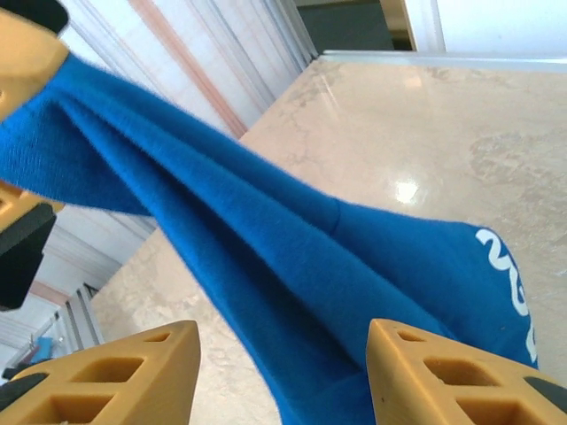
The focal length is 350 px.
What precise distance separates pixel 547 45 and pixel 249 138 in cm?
53.1

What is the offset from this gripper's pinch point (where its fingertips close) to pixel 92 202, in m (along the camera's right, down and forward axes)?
(-0.053, -0.036, 0.003)

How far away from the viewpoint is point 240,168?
11.1 cm

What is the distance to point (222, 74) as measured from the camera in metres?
0.752

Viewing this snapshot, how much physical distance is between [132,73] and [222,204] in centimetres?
65.8

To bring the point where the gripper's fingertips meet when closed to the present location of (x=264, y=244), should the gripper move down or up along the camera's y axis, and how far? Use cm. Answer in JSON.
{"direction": "up", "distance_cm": 2.3}

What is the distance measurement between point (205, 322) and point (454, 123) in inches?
17.96

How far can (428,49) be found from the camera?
0.698 m

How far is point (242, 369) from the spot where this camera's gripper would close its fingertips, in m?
0.375

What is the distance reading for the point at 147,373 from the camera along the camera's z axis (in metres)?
0.065

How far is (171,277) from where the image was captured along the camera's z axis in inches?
23.51

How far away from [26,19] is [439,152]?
461 millimetres

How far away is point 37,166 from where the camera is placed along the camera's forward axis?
0.084 metres

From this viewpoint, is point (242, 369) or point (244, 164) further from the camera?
point (242, 369)

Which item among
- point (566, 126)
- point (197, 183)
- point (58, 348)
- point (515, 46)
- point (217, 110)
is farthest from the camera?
point (217, 110)

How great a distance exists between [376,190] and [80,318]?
1.940ft

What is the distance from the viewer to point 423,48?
0.705 m

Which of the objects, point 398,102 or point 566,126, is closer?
point 566,126

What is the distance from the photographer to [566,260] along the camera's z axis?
1.074 feet

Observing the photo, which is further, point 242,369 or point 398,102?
point 398,102

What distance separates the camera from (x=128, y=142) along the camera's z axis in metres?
0.091

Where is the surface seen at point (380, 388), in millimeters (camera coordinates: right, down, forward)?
(24, 43, 83)

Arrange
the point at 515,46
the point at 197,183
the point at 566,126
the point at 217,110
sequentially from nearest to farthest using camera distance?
1. the point at 197,183
2. the point at 566,126
3. the point at 515,46
4. the point at 217,110

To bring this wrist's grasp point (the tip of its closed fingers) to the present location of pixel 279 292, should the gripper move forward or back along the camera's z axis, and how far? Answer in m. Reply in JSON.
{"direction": "forward", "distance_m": 0.020}

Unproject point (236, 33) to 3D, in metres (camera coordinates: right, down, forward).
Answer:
(-0.094, -0.377, 0.737)

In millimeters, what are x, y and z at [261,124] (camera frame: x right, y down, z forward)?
(-42, -185, 750)

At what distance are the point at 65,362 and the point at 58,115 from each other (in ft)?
0.179
